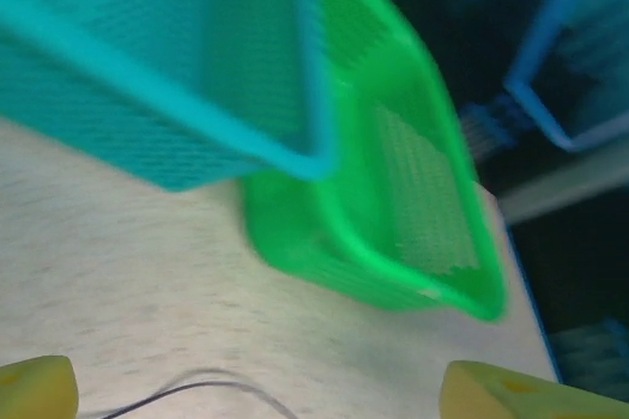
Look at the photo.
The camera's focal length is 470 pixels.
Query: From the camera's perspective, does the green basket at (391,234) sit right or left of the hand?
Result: Right.
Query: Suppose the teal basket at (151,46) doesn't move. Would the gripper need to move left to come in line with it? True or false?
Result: True.
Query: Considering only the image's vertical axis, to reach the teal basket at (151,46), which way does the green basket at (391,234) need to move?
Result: Up.
